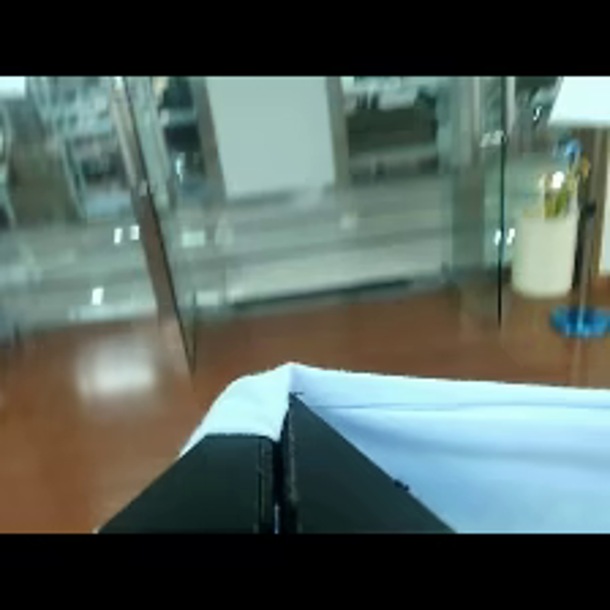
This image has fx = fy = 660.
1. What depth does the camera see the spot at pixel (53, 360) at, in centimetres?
150.3 cm
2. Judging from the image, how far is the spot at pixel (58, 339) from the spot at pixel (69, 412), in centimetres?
35.5 cm
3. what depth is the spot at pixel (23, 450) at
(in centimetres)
120.1 cm
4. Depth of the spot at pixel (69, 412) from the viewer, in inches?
51.1 in
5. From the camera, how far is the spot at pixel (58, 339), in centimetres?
160.1 cm
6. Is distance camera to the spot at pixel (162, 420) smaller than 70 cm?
No
